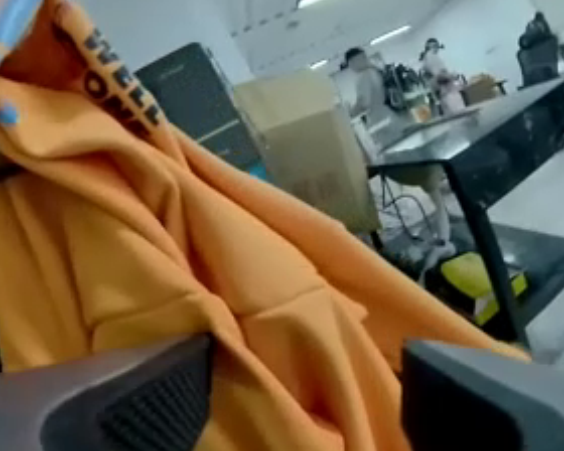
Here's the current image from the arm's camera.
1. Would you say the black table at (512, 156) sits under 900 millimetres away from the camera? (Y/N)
Y.
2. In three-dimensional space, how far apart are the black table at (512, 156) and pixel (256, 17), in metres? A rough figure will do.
Approximately 3.73 metres.
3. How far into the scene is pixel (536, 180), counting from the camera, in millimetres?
Approximately 1865 millimetres.
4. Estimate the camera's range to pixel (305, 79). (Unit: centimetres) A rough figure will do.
Approximately 93 centimetres.
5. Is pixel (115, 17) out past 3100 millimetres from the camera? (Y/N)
N.
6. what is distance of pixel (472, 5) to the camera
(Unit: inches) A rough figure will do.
Approximately 153 inches.
